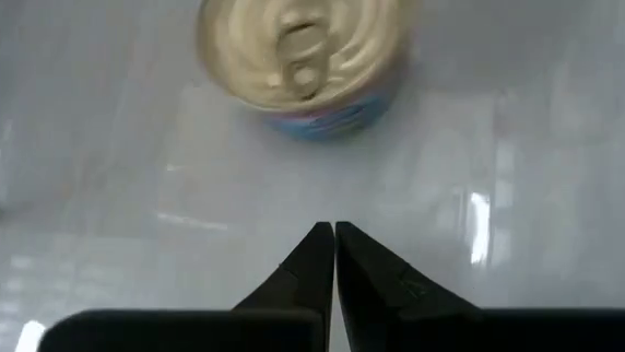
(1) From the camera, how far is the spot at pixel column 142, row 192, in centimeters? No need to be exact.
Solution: around 19 cm
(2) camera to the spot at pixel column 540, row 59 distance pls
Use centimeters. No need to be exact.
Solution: around 15 cm
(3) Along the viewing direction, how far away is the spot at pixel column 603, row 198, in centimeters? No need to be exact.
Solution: around 13 cm
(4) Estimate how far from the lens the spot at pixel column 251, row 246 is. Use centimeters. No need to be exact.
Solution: around 17 cm
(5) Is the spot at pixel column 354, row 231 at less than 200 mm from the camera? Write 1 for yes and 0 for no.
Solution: 1
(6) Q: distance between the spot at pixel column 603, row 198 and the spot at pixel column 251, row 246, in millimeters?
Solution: around 143 mm
